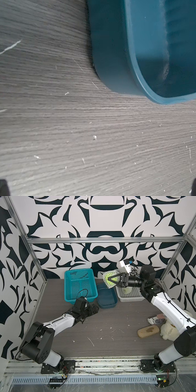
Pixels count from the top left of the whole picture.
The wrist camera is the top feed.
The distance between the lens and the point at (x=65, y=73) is 18 centimeters.
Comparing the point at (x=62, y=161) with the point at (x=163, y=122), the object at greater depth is the point at (x=163, y=122).
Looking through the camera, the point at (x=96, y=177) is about 20 centimeters away.
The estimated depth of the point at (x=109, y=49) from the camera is 16 centimeters.
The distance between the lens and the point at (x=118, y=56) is 15 centimeters.
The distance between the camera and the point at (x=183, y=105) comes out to 32 centimeters.
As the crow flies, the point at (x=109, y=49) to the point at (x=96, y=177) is 12 centimeters.
